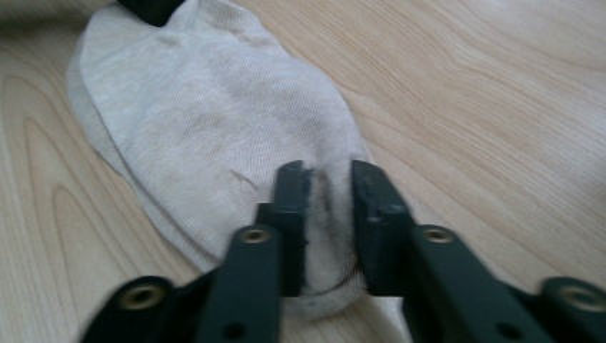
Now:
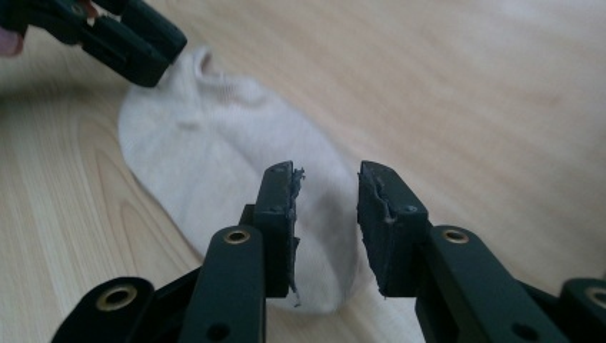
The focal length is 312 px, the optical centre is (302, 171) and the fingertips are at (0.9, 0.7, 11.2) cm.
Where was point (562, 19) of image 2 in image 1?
out of view
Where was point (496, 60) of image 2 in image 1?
[533, 22]
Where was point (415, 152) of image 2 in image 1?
[438, 127]
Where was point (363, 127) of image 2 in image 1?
[374, 96]
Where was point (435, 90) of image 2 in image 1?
[460, 55]
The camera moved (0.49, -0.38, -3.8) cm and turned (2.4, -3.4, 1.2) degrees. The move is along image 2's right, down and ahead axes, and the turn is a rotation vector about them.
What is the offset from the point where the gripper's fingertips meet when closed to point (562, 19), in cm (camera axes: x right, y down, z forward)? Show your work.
Same point in image 1: out of view, so can't triangulate
Depth ≈ 20.7 cm
Right of the camera ≈ 17.4 cm
Down from the camera ≈ -10.2 cm
From the fingertips = (right, down, depth) − fingertips = (17.4, -10.2, 20.7) − (0.9, 0.7, 11.2) = (16.5, -10.9, 9.5) cm
Is that point where the fingertips would close? no
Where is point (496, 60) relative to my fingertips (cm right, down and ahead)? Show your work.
Same point in image 1: (533, 22)
Lens distortion: small
With the camera's turn undone = (533, 22) rotated by (-2.4, 3.4, -1.2) degrees = (555, 26)
Disparity in x = 555 − 496 = 59 px
Pixels from centre = 555 − 302 = 253 px
Depth = (focal length × move right − pixels from centre × move ahead) ÷ disparity = (312 × 0.49 − 253 × (-3.8)) ÷ 59 = (152.88 − (-961.4)) ÷ 59 = 1114.28 ÷ 59 = 18.9 cm
Right of the camera = (x − centre x) × depth ÷ focal length = (496 − 302) × 18.9 ÷ 312 = 11.8 cm
Down from the camera = (y − centre y) × depth ÷ focal length = (60 − 171) × 18.9 ÷ 312 = -6.7 cm
From the fingertips = (right, down, depth) − fingertips = (11.8, -6.7, 18.9) − (0.9, 0.7, 11.2) = (10.9, -7.4, 7.7) cm
Is that point where the fingertips would close? no
